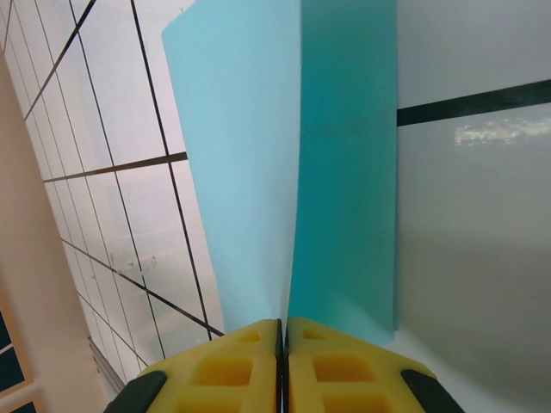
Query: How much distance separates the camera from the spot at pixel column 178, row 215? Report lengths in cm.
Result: It's about 19.1 cm away.
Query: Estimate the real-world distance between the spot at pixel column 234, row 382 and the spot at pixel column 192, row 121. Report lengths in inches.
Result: Best guess: 4.5 in.
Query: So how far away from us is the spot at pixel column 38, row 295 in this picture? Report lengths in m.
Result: About 0.603 m.
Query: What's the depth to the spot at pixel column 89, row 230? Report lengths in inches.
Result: It's roughly 15.1 in from the lens.
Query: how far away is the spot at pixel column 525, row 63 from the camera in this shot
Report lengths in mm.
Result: Close to 61 mm.
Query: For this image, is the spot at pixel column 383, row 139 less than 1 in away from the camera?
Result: no
